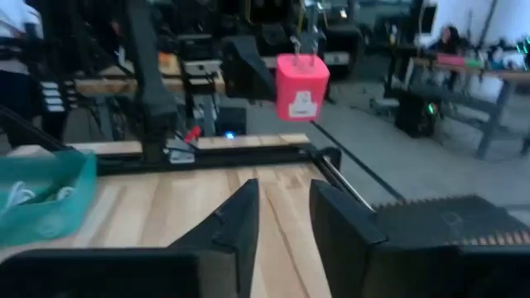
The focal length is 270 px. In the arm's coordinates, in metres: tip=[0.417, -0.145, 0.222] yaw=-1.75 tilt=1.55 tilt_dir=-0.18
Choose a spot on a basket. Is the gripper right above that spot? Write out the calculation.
Basket: pixel (41, 219)
Where the gripper would land: below the image
Gap right in the image ≈ -0.326 m
Gap up in the image ≈ 0.217 m
Image right, in the arm's axes = (cos(yaw), sin(yaw)) = (cos(-1.75), sin(-1.75)) = (-0.178, -0.984)
Image up, in the arm's axes = (-sin(yaw), cos(yaw)) = (0.984, -0.178)
Move = gap right · image right + gap up · image up = -0.326 · (-0.178, -0.984) + 0.217 · (0.984, -0.178) = (0.272, 0.282) m
Target = tip + move = (0.417, -0.145) + (0.272, 0.282) = (0.689, 0.137) m
Length of the move = √(0.272² + 0.282²) = 0.392 m
Lined up (within 0.02 m)? 0.392 ≥ 0.02, so no
